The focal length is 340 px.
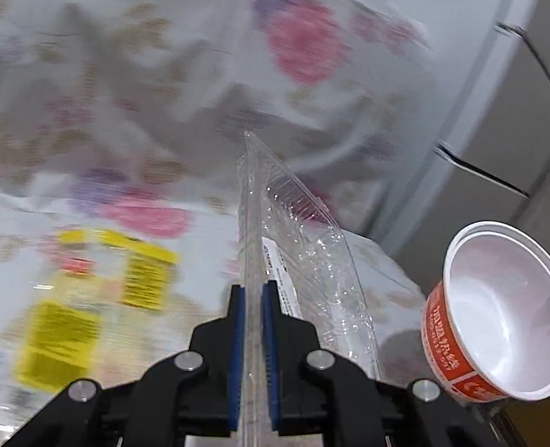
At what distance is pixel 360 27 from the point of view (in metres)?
0.39

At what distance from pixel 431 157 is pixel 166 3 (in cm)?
50.8

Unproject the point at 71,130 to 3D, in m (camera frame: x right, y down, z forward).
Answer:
(-0.215, -0.098, 0.302)

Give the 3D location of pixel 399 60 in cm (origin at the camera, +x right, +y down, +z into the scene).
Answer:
(18.2, -23.1, 42.1)

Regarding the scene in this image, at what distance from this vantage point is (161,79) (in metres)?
0.32

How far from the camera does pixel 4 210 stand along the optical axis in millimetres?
263

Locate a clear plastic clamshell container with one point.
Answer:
(302, 260)

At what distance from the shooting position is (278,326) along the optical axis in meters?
0.10

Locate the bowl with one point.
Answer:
[499, 317]

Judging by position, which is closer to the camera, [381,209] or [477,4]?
[477,4]

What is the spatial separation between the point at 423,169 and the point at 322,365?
1.956 ft

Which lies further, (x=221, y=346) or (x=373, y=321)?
(x=373, y=321)

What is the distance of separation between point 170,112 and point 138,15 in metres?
0.11

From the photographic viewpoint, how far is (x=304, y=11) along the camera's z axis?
35.2cm

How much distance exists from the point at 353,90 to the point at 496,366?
361 mm

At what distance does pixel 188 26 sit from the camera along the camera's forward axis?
299mm

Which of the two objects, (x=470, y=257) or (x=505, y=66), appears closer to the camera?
(x=470, y=257)

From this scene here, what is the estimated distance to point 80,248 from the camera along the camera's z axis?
26.1cm

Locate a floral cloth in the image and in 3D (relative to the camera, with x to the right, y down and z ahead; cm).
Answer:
(99, 63), at (-17.1, -15.8, 27.5)

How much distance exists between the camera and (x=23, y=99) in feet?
0.83
